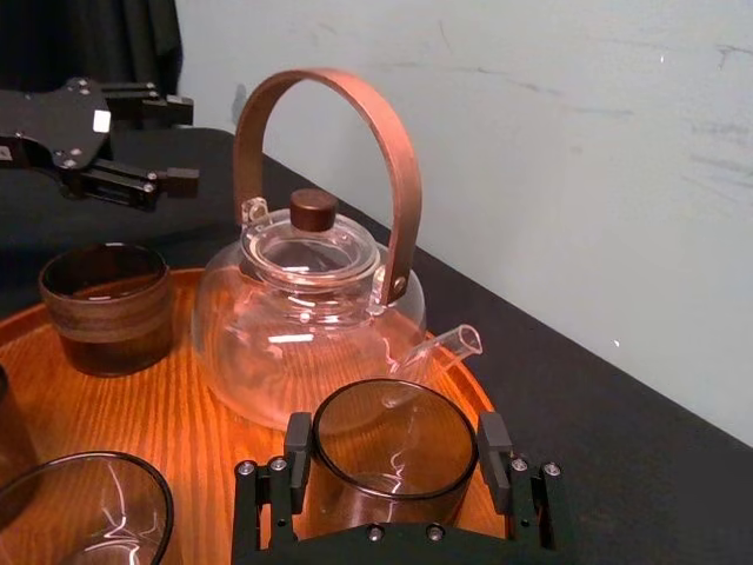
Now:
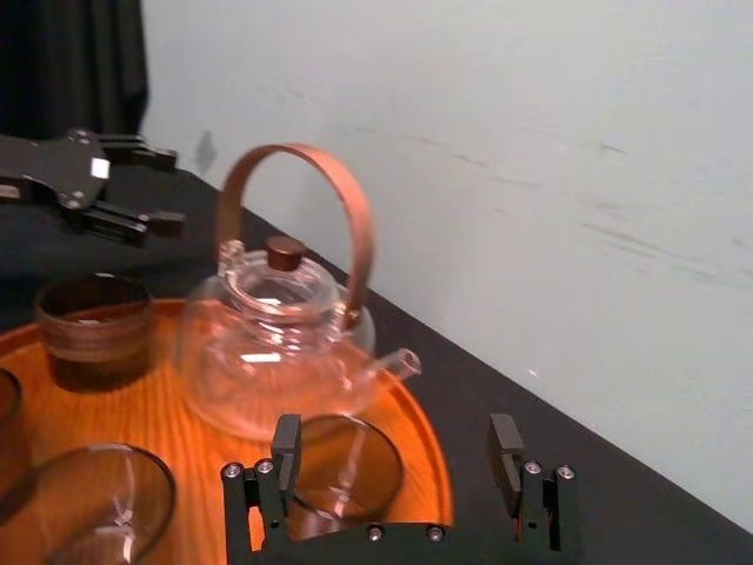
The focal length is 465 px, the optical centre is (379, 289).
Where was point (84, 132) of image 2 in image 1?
[84, 81]
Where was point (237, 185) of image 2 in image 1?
[255, 129]
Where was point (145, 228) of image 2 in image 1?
[153, 188]
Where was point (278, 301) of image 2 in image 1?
[307, 269]
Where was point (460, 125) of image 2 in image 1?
[525, 44]
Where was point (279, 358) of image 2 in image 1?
[311, 336]
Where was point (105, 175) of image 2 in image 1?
[106, 129]
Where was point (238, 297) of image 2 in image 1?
[258, 265]
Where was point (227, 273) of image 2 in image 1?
[246, 237]
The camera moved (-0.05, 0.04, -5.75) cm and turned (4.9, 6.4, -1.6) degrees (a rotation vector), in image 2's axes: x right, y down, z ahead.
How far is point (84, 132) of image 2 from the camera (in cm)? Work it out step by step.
Same point in image 1: (84, 81)
Lens distortion: small
With the camera's turn undone = (84, 81) rotated by (-4.9, -6.4, 1.6) degrees = (24, 104)
Shift in x = 24 - 84 = -60 px
Pixels from centre = 24 - 379 = -355 px
Depth = (focal length * move right - pixels from centre * move ahead) / shift = (465 * (-0.05) - (-355) * (-5.75)) / (-60) = (-23.25 - 2041.25) / (-60) = -2064.5 / (-60) = 34.4 cm
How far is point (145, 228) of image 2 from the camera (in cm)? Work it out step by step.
Same point in image 1: (153, 188)
Lens distortion: small
With the camera's turn undone = (153, 188) rotated by (-4.9, -6.4, 1.6) degrees = (92, 217)
Shift in x = 92 - 145 = -53 px
Pixels from centre = 92 - 379 = -287 px
Depth = (focal length * move right - pixels from centre * move ahead) / shift = (465 * (-0.05) - (-287) * (-5.75)) / (-53) = (-23.25 - 1650.25) / (-53) = -1673.5 / (-53) = 31.6 cm
